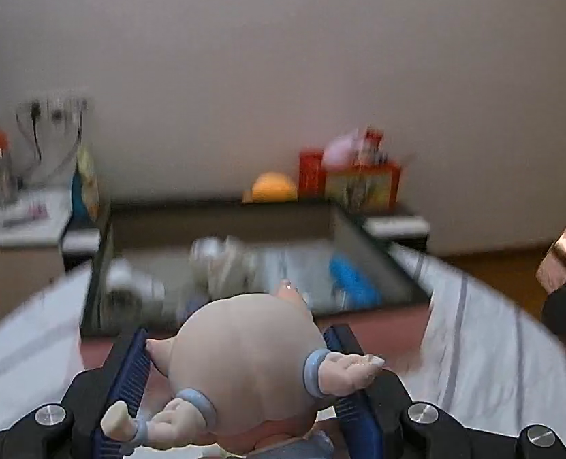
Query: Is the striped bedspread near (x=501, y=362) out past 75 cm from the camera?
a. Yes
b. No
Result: b
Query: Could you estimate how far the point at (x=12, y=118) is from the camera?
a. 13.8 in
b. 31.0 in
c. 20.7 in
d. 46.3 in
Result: d
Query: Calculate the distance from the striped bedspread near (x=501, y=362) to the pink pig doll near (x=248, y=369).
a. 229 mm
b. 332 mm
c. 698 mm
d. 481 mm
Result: b
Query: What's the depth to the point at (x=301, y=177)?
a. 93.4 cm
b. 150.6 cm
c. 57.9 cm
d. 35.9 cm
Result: b
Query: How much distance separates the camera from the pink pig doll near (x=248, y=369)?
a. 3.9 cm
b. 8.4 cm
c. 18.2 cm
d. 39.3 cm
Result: b
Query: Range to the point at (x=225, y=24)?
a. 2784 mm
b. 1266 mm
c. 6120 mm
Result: b
